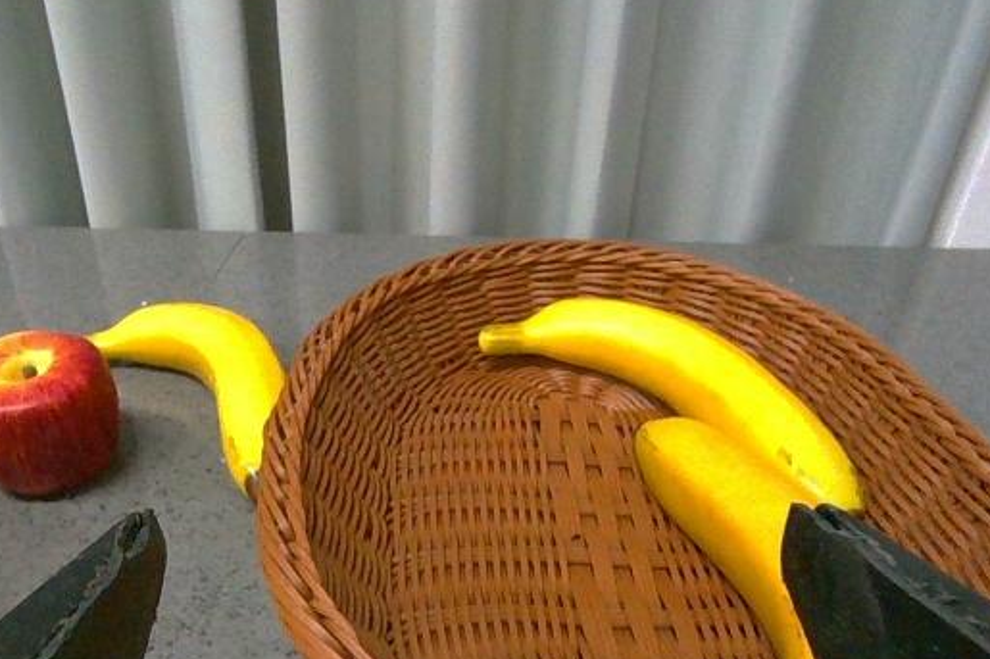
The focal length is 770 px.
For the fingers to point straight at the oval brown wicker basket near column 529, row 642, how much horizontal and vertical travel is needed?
Correction is 1.6 inches to the right and 5.8 inches down.

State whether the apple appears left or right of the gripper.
It's left for the apple.

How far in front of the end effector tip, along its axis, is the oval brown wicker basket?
4.0 inches ahead.

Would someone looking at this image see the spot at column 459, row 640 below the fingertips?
Yes.

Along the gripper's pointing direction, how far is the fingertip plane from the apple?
Around 7.7 inches to go.

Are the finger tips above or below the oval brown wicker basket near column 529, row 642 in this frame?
The finger tips appear above the oval brown wicker basket near column 529, row 642 in the frame.

